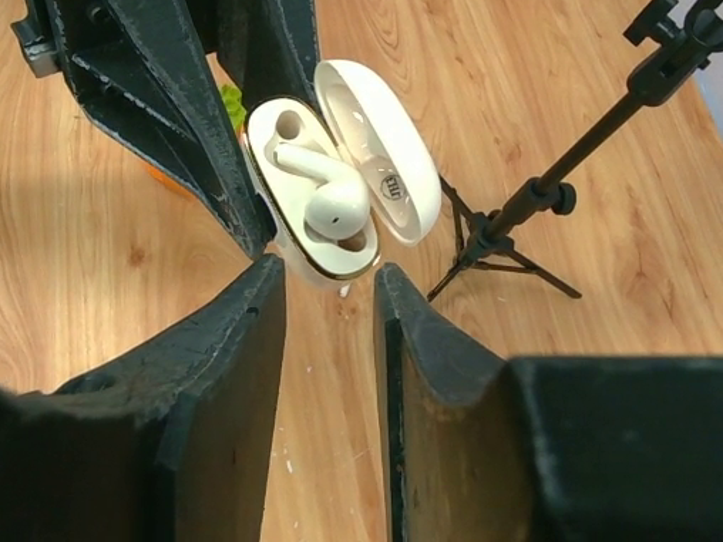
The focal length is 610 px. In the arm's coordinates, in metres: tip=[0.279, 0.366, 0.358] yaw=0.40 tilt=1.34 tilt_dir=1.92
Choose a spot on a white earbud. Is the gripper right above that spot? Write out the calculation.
White earbud: pixel (339, 204)
Going straight down, the gripper lands at: (326, 275)
Error right in the image ≈ 0.002 m
Error up in the image ≈ 0.017 m
Image right, in the arm's axes = (cos(yaw), sin(yaw)) = (cos(0.40), sin(0.40)) = (0.921, 0.389)
Image up, in the arm's axes = (-sin(yaw), cos(yaw)) = (-0.389, 0.921)
Move = error right × image right + error up × image up = 0.002 × (0.921, 0.389) + 0.017 × (-0.389, 0.921) = (-0.005, 0.016) m
Goal = tip + move = (0.279, 0.366) + (-0.005, 0.016) = (0.274, 0.382) m
Length of the move = √((-0.005)² + 0.016²) = 0.017 m
Lined up (within 0.02 m)? 0.017 < 0.02, so yes
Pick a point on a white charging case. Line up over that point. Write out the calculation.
White charging case: pixel (365, 135)
Going straight down, the gripper lands at: (326, 275)
Error right in the image ≈ 0.008 m
Error up in the image ≈ 0.034 m
Image right, in the arm's axes = (cos(yaw), sin(yaw)) = (cos(0.40), sin(0.40)) = (0.921, 0.389)
Image up, in the arm's axes = (-sin(yaw), cos(yaw)) = (-0.389, 0.921)
Move = error right × image right + error up × image up = 0.008 × (0.921, 0.389) + 0.034 × (-0.389, 0.921) = (-0.006, 0.034) m
Goal = tip + move = (0.279, 0.366) + (-0.006, 0.034) = (0.273, 0.400) m
Length of the move = √((-0.006)² + 0.034²) = 0.035 m
Lined up before the move (within 0.02 m)? 0.035 ≥ 0.02, so no
